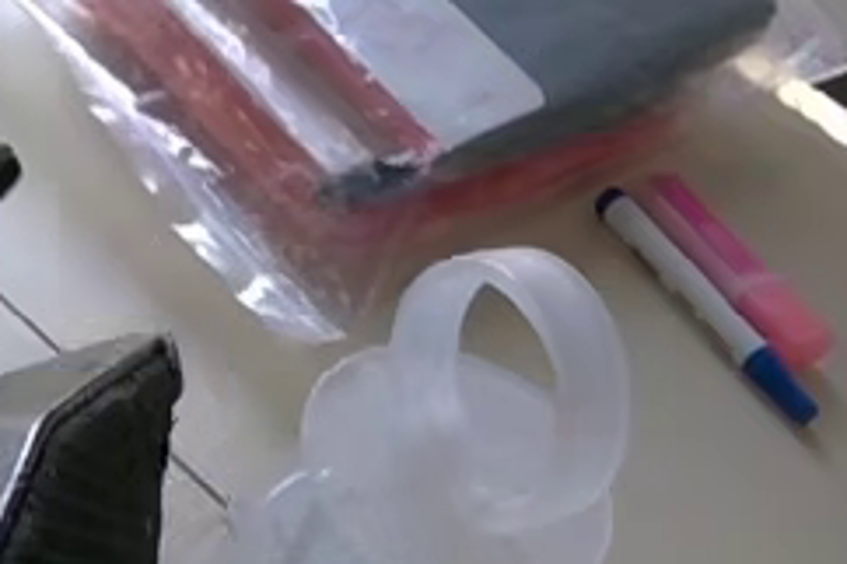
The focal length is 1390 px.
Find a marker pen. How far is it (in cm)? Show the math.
Pixel: (768, 369)
Edges: (604, 193), (813, 419)
Size in the image = √((813 - 604)² + (419 - 193)²) = 308 px
Physical size ≈ 12.2 cm
Depth = focal length · physical size / size in the image = 1390 · 12.2 / 308 = 55.1 cm
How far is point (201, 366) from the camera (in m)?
0.444
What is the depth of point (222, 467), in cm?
41.8
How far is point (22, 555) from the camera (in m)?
0.070
